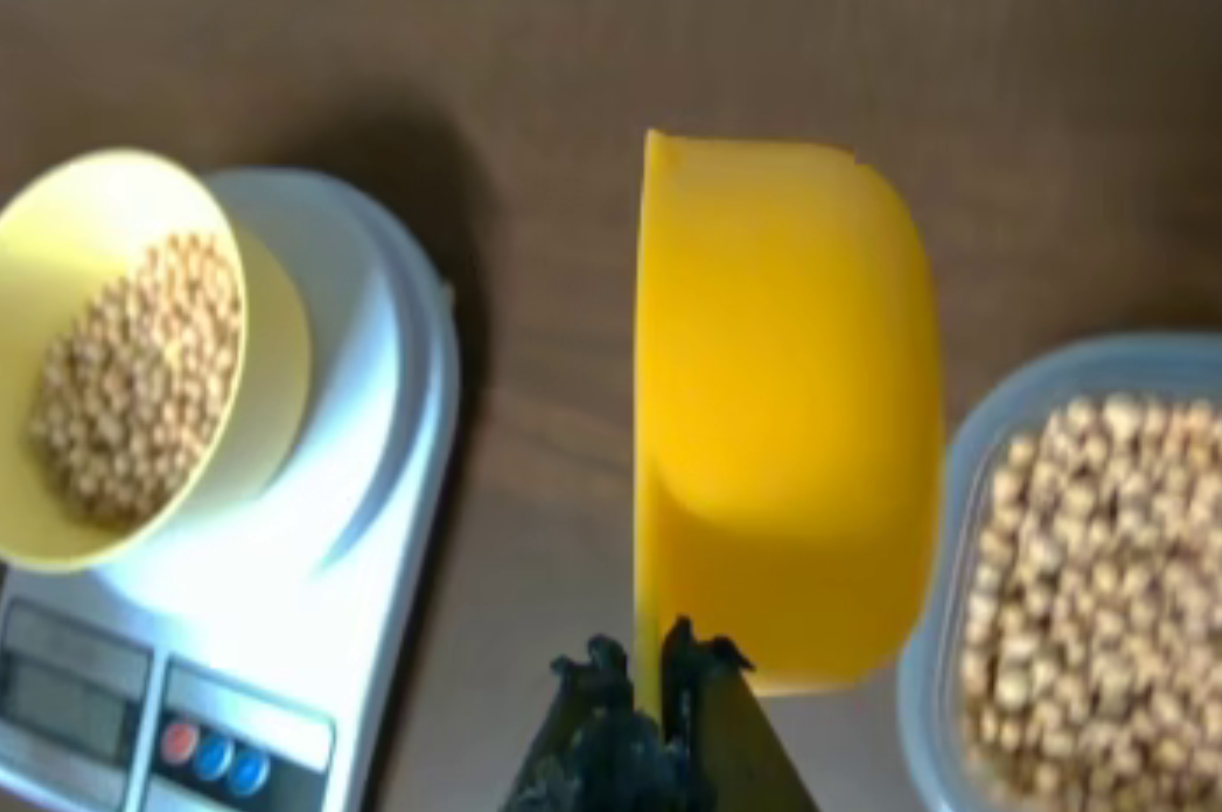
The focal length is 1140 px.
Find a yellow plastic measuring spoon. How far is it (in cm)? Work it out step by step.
Location: (789, 341)
Opposite edges: (787, 145), (787, 691)
Span in pixels = 691 - 145 = 546 px
True span ≈ 5.3 cm
Distance from the camera = focal length × true span / span in pixels = 1140 × 5.3 / 546 = 11.1 cm
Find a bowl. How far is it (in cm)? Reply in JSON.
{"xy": [64, 239], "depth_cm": 34.8}
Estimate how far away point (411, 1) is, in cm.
41.0
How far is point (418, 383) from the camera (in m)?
0.340
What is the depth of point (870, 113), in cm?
33.9
